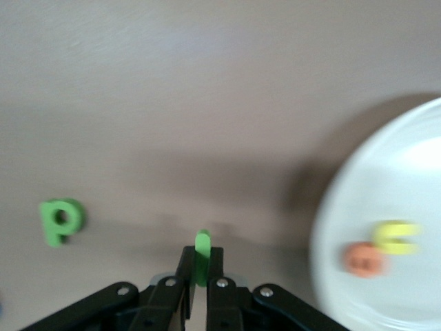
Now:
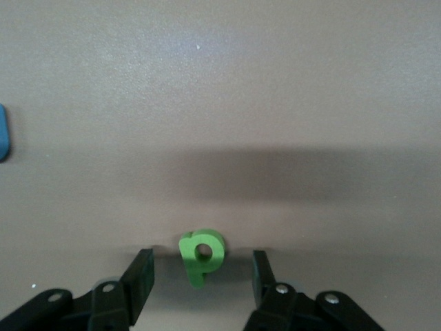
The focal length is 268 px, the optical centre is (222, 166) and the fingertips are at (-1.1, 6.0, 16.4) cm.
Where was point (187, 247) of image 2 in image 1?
[46, 211]
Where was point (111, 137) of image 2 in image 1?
out of view
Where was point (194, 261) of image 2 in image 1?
[51, 223]
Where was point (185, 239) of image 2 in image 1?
[46, 203]
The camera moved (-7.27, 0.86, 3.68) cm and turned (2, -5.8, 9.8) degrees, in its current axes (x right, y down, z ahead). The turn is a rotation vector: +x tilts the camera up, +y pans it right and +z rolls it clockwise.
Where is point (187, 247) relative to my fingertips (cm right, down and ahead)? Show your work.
Same point in image 1: (46, 211)
Lens distortion: small
Without the rotation = (46, 211) rotated by (-2, 5.8, -9.8) degrees = (91, 244)
Disparity in x = 91 - 187 = -96 px
Pixels from centre = 91 - 222 = -131 px
Depth = (focal length · move right - pixels from centre · move ahead) / disparity = (268 · (-7.27) - (-131) · 3.68) / (-96) = (-1948.36 - (-482.08)) / (-96) = -1466.28 / (-96) = 15.3 cm
Right of the camera = (x - centre x) · depth / focal length = (187 - 222) · 15.3 / 268 = -2.0 cm
Down from the camera = (y - centre y) · depth / focal length = (247 - 166) · 15.3 / 268 = 4.6 cm
Offset = (right, down, depth) - fingertips = (-2.0, 4.6, 15.3) - (-1.1, 6.0, 16.4) = (-0.9, -1.4, -1.1) cm
If I closed now, would that point be between the fingertips? maybe
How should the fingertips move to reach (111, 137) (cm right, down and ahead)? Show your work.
Same point in image 1: out of view, so can't triangulate
Depth by eye ≈ 14.8 cm
Right of the camera = (x - centre x) · depth / focal length = (111 - 222) · 14.8 / 268 = -6.1 cm
Down from the camera = (y - centre y) · depth / focal length = (137 - 166) · 14.8 / 268 = -1.6 cm
Offset = (right, down, depth) - fingertips = (-6.1, -1.6, 14.8) - (-1.1, 6.0, 16.4) = (-5.0, -7.6, -1.6) cm
If I closed now, would that point be between the fingertips? no
